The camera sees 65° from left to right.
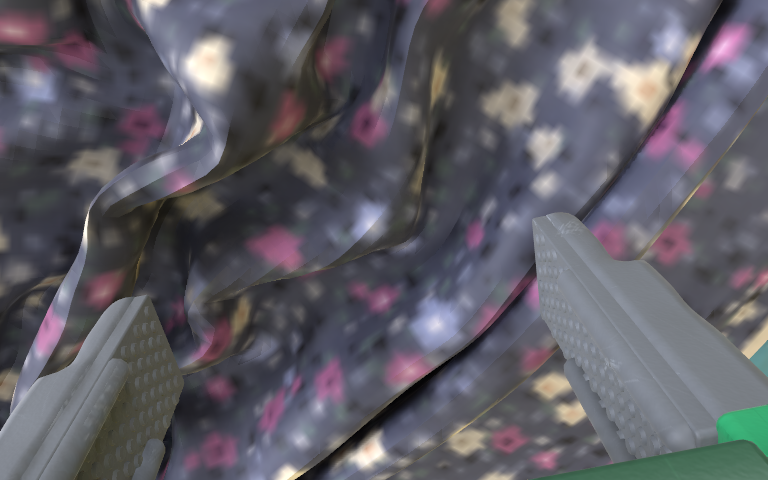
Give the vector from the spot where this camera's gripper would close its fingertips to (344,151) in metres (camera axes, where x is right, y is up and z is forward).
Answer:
(-0.002, 0.040, 0.012)

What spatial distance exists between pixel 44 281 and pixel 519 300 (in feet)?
0.464

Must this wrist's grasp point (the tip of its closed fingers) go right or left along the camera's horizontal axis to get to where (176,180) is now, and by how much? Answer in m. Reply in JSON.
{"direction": "left", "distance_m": 0.041}

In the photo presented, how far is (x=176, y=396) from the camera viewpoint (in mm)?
150

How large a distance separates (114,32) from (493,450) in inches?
7.53

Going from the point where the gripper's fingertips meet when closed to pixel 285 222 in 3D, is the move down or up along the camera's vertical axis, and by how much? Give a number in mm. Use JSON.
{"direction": "up", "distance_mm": 21}

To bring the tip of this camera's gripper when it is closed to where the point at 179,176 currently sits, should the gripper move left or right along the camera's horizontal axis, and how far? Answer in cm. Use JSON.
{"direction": "left", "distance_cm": 4.0}

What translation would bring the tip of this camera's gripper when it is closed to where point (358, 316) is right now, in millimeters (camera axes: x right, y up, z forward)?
(0, -8, 40)

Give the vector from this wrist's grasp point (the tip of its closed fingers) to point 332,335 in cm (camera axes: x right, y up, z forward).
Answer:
(-0.8, -1.4, 3.9)

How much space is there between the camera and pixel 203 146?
0.142m

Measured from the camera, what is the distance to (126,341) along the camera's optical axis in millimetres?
131

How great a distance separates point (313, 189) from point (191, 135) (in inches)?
1.51

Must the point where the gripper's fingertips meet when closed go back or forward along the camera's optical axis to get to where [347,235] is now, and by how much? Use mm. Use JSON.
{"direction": "forward", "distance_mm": 19}

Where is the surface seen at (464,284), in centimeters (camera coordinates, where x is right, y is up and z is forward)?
(2.3, -1.3, 17.1)

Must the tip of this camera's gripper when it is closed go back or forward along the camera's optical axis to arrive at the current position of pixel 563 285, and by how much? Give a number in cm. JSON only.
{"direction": "back", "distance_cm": 3.4}

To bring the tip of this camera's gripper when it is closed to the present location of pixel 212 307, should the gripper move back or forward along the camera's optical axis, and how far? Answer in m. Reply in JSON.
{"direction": "forward", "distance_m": 0.023}

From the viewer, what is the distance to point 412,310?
0.595 feet

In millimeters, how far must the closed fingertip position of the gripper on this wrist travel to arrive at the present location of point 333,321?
43

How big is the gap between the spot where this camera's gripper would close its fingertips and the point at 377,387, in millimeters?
35

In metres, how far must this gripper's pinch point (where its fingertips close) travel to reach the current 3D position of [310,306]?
0.048
